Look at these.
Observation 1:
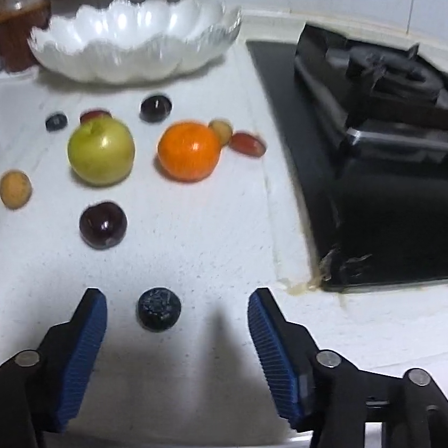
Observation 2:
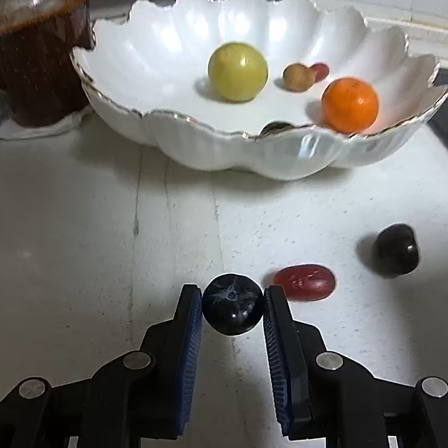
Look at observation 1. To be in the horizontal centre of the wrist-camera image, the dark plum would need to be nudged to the right.
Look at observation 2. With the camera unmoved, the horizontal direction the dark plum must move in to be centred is left.
